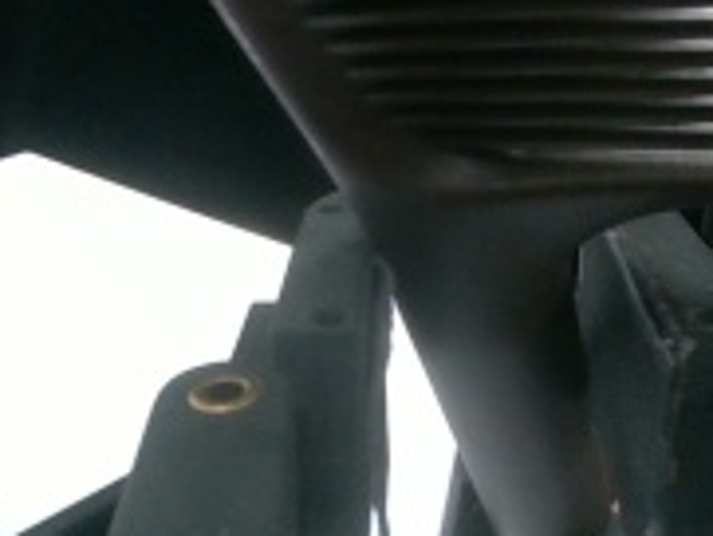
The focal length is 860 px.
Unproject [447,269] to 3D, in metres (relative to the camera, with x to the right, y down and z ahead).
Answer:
(0.008, 0.000, 0.076)

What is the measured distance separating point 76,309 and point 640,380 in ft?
1.21

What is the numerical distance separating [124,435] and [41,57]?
4.104 ft

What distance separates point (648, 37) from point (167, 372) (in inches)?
13.43

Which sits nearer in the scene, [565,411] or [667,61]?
[667,61]

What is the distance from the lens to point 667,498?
78 mm

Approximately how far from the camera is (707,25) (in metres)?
0.06

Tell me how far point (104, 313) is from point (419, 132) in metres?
0.37

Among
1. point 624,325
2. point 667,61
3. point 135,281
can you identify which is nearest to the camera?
point 667,61

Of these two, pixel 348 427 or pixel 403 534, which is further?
pixel 403 534

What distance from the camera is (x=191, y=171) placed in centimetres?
134.3

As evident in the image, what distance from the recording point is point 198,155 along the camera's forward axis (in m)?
1.33

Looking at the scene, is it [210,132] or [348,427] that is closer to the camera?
[348,427]

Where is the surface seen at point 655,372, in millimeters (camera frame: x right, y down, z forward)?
(27, 9, 76)

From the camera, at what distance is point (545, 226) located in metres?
0.07

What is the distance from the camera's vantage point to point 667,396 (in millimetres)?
75

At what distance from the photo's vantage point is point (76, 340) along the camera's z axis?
38.7 cm

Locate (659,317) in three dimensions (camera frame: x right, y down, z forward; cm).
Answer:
(2.8, 0.4, 7.8)

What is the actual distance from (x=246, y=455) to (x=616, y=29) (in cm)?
4.3

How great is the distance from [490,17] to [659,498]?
46 mm

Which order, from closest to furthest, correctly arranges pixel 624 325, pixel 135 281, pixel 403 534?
pixel 624 325
pixel 403 534
pixel 135 281

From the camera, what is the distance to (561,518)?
0.12 m

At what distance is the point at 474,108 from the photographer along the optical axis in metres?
0.07
